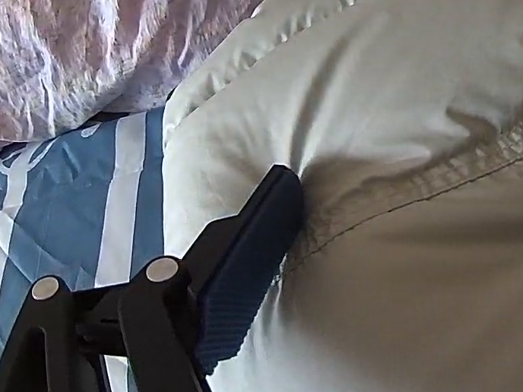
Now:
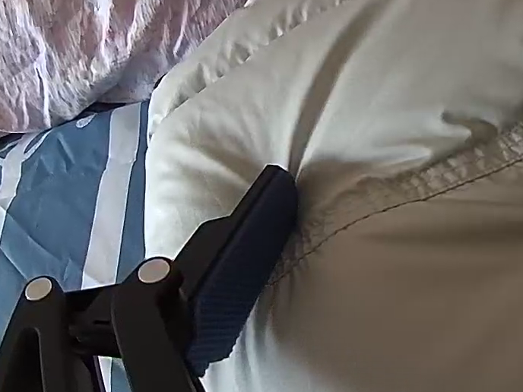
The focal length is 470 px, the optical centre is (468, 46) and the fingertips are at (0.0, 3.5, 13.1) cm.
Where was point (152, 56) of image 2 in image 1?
[156, 67]
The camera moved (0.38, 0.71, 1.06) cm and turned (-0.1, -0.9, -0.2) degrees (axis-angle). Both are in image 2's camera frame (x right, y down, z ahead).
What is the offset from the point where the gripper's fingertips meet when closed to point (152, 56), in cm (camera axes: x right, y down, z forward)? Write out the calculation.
Same point in image 1: (156, 67)
Lens distortion: too large to triangulate
Depth ≈ 27.3 cm
Right of the camera ≈ -22.0 cm
Down from the camera ≈ 0.7 cm
Offset = (right, down, depth) - fingertips = (-22.0, 0.7, 27.3) - (0.0, 3.5, 13.1) = (-22.0, -2.8, 14.2) cm
Between the fingers? no
